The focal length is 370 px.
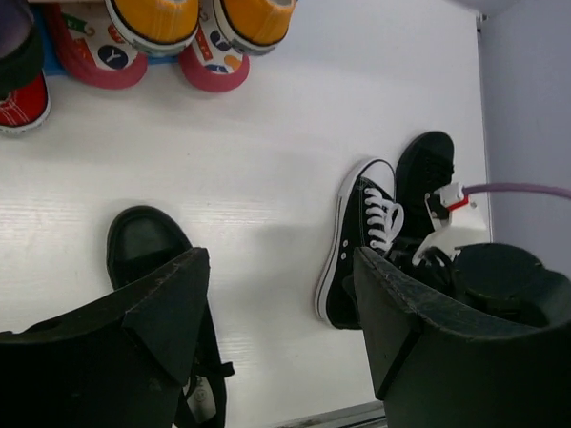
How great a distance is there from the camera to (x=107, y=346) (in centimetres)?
7.3

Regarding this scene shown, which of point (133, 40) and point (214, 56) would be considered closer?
point (133, 40)

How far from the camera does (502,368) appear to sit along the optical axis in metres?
0.048

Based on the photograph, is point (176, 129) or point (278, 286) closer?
point (176, 129)

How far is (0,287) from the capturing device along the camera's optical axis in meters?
0.358

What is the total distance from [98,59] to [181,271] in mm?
343

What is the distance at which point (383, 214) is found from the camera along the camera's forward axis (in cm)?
49.1

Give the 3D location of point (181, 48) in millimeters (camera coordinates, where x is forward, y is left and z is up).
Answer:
(297, 83, 132)

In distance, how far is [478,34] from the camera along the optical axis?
29.65 inches

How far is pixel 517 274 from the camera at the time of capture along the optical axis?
0.246 meters

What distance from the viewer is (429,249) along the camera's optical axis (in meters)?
0.333

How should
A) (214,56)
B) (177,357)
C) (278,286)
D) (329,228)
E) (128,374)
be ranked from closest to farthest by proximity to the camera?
(128,374), (177,357), (214,56), (278,286), (329,228)

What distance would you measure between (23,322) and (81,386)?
0.377 m

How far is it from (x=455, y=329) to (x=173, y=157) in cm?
42.1

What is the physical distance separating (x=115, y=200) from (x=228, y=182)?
13.1 cm

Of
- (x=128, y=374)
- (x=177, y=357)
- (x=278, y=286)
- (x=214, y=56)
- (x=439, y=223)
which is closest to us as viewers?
(x=128, y=374)

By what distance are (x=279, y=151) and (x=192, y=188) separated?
0.131 m

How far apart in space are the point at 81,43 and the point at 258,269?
1.018ft

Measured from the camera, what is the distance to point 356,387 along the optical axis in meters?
0.522

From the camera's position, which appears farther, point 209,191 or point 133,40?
point 209,191

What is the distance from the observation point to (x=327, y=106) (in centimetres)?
55.0

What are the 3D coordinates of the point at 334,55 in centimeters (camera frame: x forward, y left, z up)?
(56.5, -7.4, 24.1)

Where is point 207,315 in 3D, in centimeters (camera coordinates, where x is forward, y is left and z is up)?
(39.6, 8.2, -10.7)
